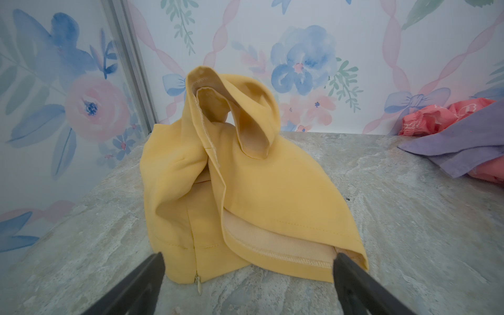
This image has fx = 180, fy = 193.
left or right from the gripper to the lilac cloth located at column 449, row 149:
Right
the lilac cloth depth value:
32.7 cm
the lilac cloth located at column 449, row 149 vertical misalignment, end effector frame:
3.9 cm down
